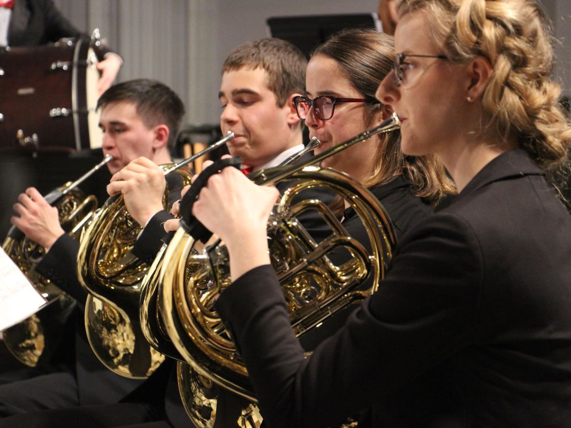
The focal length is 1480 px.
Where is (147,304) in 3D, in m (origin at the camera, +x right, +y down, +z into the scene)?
(-0.25, 0.16, 2.65)

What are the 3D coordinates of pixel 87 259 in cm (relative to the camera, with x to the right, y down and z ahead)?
(-48, 11, 356)

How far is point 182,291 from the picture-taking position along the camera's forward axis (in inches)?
88.1

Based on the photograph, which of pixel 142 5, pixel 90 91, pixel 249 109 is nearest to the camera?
pixel 249 109

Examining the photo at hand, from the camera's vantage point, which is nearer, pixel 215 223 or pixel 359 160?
pixel 215 223

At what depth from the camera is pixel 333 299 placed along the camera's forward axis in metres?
2.45

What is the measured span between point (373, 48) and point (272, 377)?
4.50ft

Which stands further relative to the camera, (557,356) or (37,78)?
(37,78)

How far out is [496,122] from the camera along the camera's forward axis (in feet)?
7.00

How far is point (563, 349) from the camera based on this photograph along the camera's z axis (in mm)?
2015

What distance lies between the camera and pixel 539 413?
1996 mm

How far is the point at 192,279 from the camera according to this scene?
252 centimetres

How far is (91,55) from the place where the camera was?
7.33m

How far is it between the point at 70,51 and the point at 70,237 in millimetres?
3007

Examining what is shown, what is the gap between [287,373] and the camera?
1.99m

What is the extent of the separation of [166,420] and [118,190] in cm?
60

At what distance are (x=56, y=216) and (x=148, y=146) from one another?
32.6 inches

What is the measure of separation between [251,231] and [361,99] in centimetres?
115

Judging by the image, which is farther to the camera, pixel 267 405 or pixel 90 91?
pixel 90 91

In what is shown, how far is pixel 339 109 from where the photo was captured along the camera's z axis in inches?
127

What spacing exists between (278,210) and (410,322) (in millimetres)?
603

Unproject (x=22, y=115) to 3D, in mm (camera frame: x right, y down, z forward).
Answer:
(-1295, -486, 7287)

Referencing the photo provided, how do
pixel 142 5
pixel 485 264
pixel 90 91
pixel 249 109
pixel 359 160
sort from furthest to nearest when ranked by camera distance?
pixel 142 5 > pixel 90 91 > pixel 249 109 > pixel 359 160 > pixel 485 264
